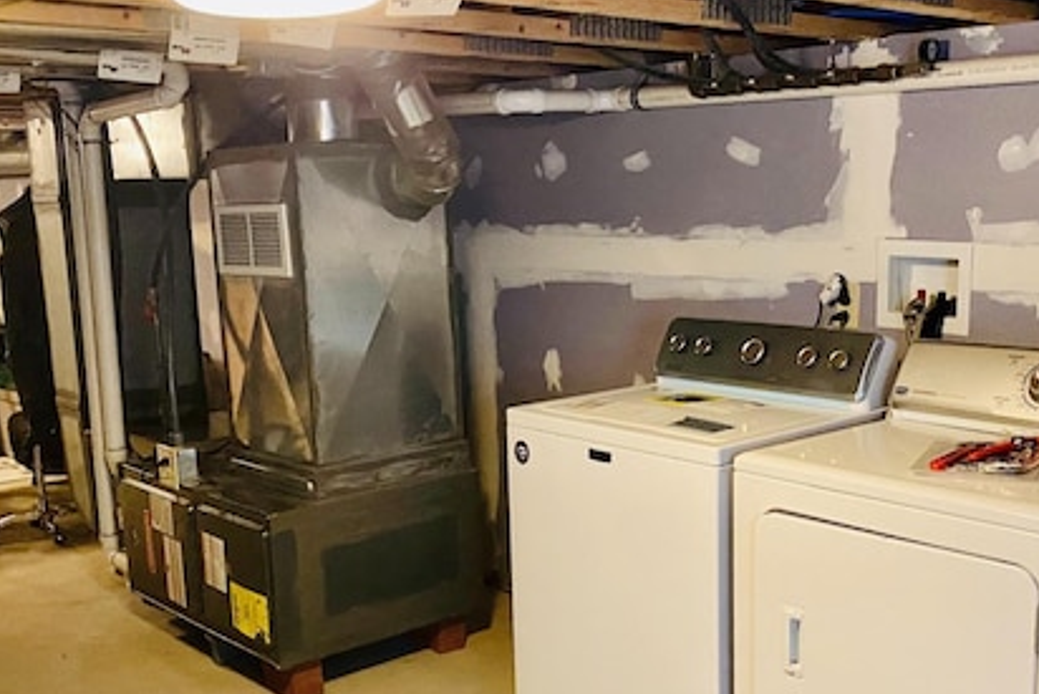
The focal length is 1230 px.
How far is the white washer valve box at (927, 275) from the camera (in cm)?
301.8
